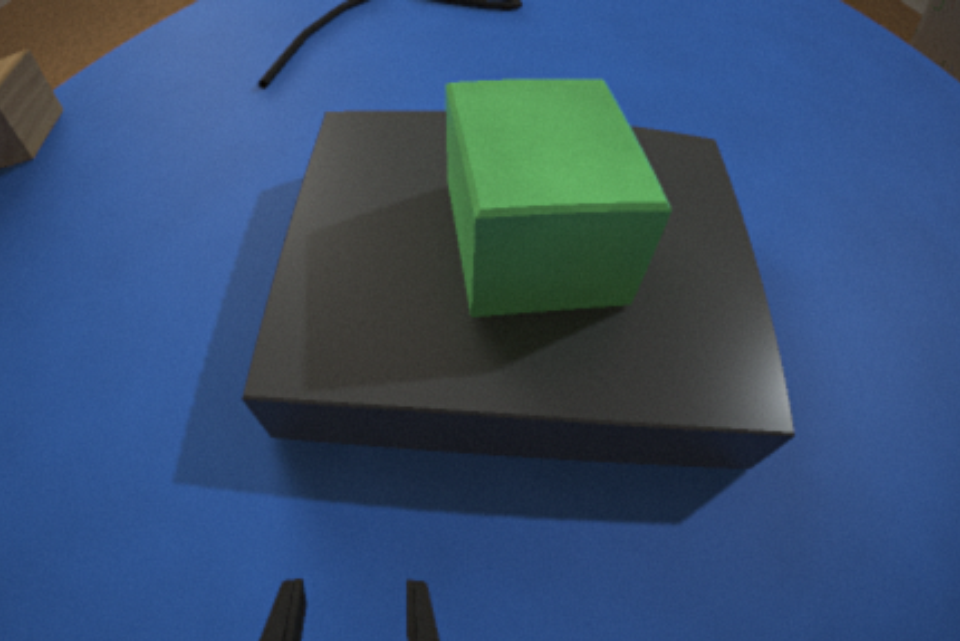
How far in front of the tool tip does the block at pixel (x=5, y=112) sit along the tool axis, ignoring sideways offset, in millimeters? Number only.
180
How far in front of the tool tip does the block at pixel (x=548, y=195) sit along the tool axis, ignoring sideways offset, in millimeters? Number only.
32
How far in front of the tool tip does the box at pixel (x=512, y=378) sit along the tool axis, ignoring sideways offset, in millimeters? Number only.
38
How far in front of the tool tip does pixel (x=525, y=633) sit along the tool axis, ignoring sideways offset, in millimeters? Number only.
6
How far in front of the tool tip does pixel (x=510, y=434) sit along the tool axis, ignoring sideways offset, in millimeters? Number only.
36
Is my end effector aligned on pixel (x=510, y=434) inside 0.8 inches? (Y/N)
N
